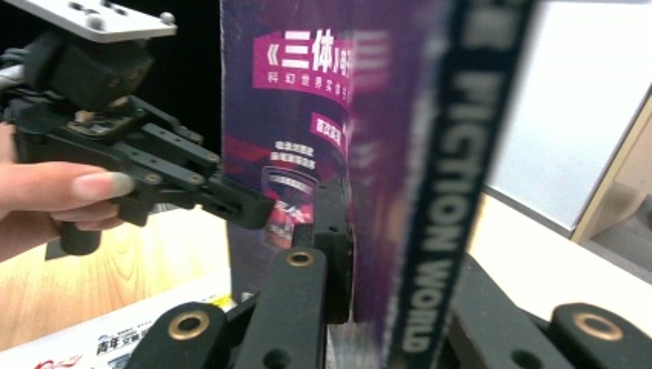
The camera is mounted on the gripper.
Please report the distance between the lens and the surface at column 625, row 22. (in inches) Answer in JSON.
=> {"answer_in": 42.5}
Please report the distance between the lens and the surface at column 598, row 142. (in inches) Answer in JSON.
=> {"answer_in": 47.2}
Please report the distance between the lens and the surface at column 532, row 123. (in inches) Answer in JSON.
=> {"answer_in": 54.6}
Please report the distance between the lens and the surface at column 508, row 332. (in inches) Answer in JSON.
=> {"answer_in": 2.1}
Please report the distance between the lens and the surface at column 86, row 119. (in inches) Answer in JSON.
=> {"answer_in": 6.8}
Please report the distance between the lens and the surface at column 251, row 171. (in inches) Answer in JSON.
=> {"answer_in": 7.5}
